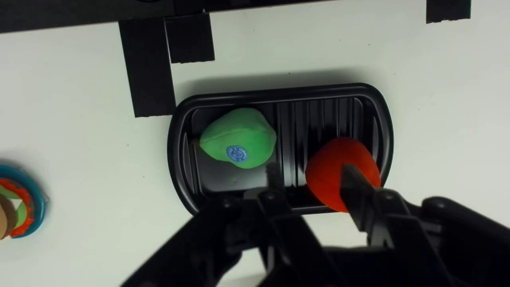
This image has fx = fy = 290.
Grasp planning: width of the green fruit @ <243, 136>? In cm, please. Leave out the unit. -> 7
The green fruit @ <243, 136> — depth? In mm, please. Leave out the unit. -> 289
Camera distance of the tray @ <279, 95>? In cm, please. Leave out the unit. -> 32
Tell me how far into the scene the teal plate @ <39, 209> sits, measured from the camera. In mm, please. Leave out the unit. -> 355
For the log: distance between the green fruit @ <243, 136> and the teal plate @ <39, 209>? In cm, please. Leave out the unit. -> 27
